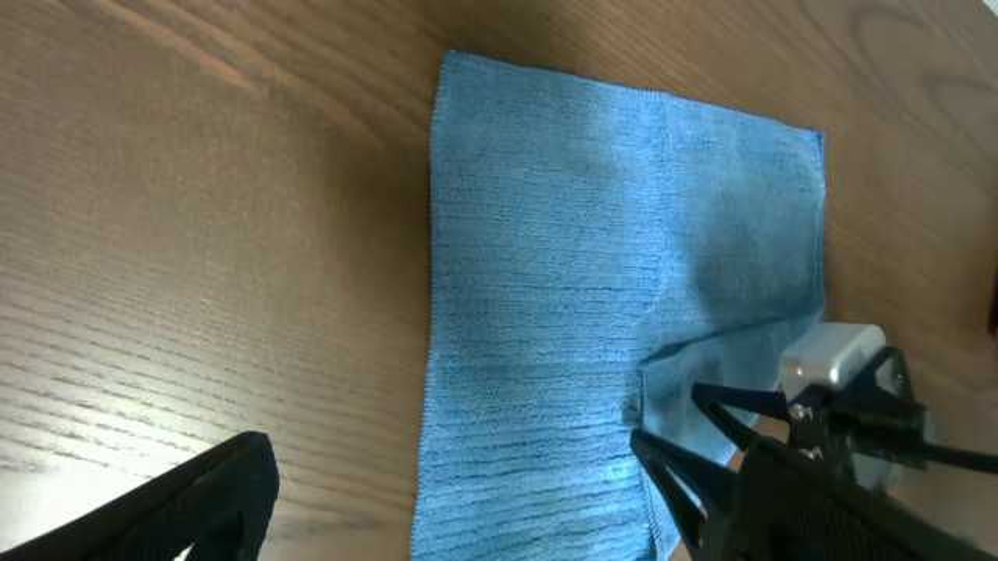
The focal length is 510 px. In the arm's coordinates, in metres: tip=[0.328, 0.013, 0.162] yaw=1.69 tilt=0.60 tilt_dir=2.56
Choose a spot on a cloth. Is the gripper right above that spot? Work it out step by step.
Cloth: at (629, 200)
Spot straight below the gripper: (359, 344)
Offset right in the picture ≈ 0.161 m
Offset up in the picture ≈ 0.082 m
Picture right, in the arm's axes = (cos(yaw), sin(yaw)) = (cos(1.69), sin(1.69)) = (-0.119, 0.993)
Picture up, in the arm's axes = (-sin(yaw), cos(yaw)) = (-0.993, -0.119)
Move = offset right · picture right + offset up · picture up = 0.161 · (-0.119, 0.993) + 0.082 · (-0.993, -0.119) = (-0.101, 0.150) m
Target = tip + move = (0.328, 0.013) + (-0.101, 0.150) = (0.227, 0.163) m
Distance to move = √((-0.101)² + 0.150²) = 0.181 m
Lined up (within 0.02 m)? 0.181 ≥ 0.02, so no
